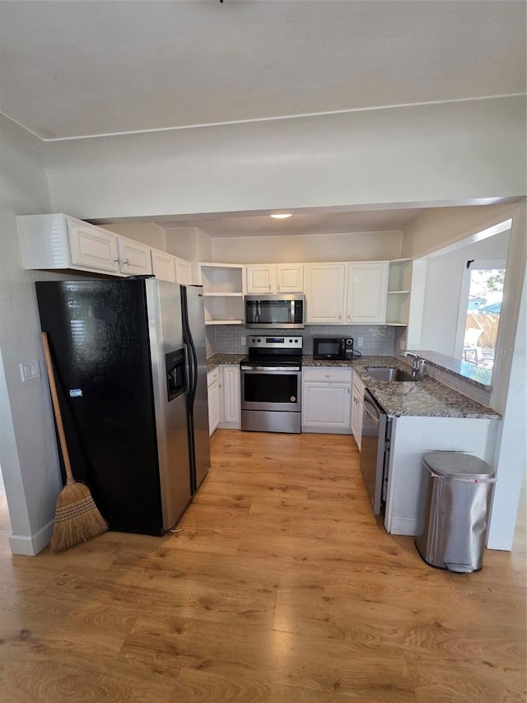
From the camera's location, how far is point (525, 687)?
1244mm

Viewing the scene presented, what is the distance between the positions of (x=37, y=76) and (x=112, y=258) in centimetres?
98

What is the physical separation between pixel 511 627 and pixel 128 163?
3498mm

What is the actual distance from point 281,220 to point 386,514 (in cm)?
294

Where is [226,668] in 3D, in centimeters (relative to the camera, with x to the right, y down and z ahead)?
(-17, 144, 131)

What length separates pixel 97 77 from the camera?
1292 mm

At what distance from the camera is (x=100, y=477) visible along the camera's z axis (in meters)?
2.07

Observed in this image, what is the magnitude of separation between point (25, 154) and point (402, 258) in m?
3.65

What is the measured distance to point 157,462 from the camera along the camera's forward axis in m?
1.99

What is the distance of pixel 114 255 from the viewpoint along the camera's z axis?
2.12m

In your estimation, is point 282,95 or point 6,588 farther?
point 6,588

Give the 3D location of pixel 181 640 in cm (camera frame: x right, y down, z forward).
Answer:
(-40, 143, 143)

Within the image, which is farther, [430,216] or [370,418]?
[430,216]

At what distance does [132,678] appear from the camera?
128cm

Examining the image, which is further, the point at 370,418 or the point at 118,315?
the point at 370,418

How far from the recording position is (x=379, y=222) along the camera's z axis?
3416 mm

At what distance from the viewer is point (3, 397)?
5.70 ft

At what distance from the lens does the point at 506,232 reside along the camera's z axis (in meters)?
3.34

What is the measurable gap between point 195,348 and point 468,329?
3.51 metres

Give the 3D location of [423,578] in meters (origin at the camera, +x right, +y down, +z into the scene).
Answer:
(0.97, 1.37, 1.74)

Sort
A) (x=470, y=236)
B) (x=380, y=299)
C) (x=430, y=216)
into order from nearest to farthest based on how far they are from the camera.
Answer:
1. (x=470, y=236)
2. (x=430, y=216)
3. (x=380, y=299)

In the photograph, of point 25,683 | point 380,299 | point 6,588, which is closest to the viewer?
point 25,683

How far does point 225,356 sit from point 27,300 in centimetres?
244
